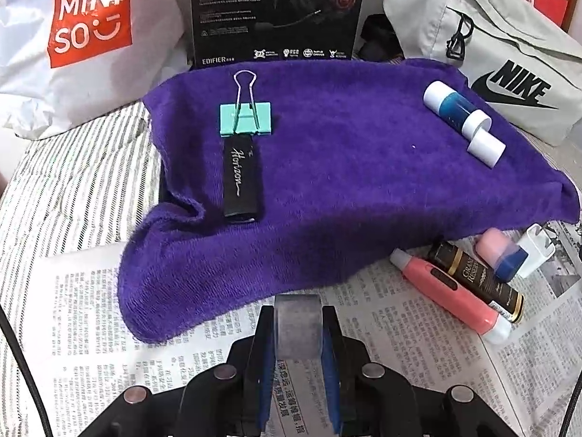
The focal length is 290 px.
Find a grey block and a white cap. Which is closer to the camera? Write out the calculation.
Grey block: pixel (297, 326), depth ≈ 11.5 cm
White cap: pixel (486, 148), depth ≈ 22.2 cm
Comparison: 11.5 < 22.2
Closer: grey block
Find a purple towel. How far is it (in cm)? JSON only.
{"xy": [348, 175], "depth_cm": 20.7}
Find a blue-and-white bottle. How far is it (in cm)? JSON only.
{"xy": [455, 108], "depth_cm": 25.0}
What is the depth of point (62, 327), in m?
0.127
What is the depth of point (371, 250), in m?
0.157
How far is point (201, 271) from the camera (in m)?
0.128
